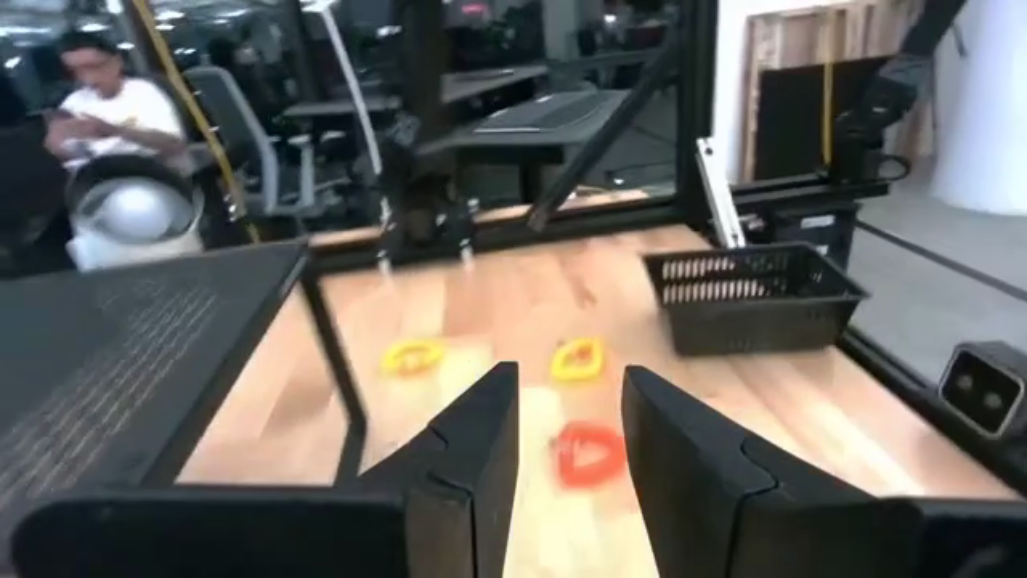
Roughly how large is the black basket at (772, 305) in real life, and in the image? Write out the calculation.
True size ≈ 15.3 cm
Opposite edges: (662, 307), (864, 290)
Size in the image = √((864 − 662)² + (307 − 290)²) = 203 px
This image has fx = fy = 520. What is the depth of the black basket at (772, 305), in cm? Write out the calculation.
Distance = focal length × true size / size in the image = 520 × 15.3 / 203 = 39.2 cm
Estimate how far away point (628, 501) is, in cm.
31.0
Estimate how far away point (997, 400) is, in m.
0.299
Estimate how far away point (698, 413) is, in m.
0.081
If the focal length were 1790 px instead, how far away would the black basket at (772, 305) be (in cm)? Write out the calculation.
Distance = focal length × true size / size in the image = 1790 × 15.3 / 203 = 134.9 cm
